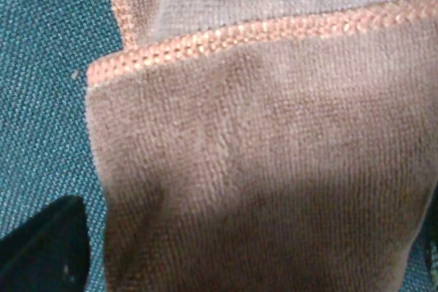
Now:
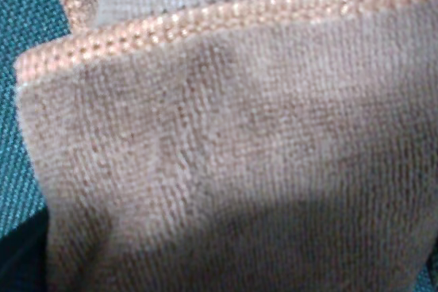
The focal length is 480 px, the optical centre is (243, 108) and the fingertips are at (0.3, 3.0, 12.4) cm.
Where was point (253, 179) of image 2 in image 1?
[274, 158]
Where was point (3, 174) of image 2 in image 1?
[55, 170]
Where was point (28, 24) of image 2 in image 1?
[87, 43]
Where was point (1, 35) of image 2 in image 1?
[63, 51]
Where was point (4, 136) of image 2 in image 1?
[58, 136]
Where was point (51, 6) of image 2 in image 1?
[107, 28]
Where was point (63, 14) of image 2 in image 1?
[117, 35]
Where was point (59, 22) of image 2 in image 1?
[112, 41]
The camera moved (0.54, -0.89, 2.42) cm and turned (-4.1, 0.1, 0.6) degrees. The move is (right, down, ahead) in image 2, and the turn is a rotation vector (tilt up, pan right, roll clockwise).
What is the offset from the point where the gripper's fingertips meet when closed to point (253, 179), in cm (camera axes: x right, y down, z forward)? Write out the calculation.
Same point in image 1: (274, 158)
Lens distortion: small
With the camera's turn undone = (274, 158) rotated by (4.1, -0.1, -0.6) degrees = (273, 123)
Parallax in y = 123 - 179 = -56 px
Pixels from centre = 123 - 108 = 15 px
Depth = (focal length × move down - pixels from centre × move ahead) / parallax = (480 × (-0.89) - 15 × 2.42) / (-56) = (-427.2 - 36.3) / (-56) = -463.5 / (-56) = 8.3 cm
Right of the camera = (x - centre x) × depth / focal length = (253 - 243) × 8.3 / 480 = 0.2 cm
Down from the camera = (y - centre y) × depth / focal length = (179 - 108) × 8.3 / 480 = 1.2 cm
From the fingertips = (right, down, depth) - fingertips = (0.2, 1.2, 8.3) - (0.3, 3.0, 12.4) = (-0.1, -1.8, -4.1) cm
Between the fingers? no
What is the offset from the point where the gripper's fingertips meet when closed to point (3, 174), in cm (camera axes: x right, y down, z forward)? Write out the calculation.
Same point in image 1: (55, 170)
Lens distortion: small
With the camera's turn undone = (55, 170) rotated by (4.1, -0.1, -0.6) degrees = (56, 137)
Parallax in x = 56 - 3 = 53 px
Pixels from centre = 56 - 243 = -187 px
Depth = (focal length × move right - pixels from centre × move ahead) / parallax = (480 × 0.54 - (-187) × 2.42) / 53 = (259.2 - (-452.54)) / 53 = 711.74 / 53 = 13.4 cm
Right of the camera = (x - centre x) × depth / focal length = (3 - 243) × 13.4 / 480 = -6.7 cm
Down from the camera = (y - centre y) × depth / focal length = (174 - 108) × 13.4 / 480 = 1.8 cm
From the fingertips = (right, down, depth) - fingertips = (-6.7, 1.8, 13.4) - (0.3, 3.0, 12.4) = (-7.0, -1.2, 1.0) cm
Between the fingers? no
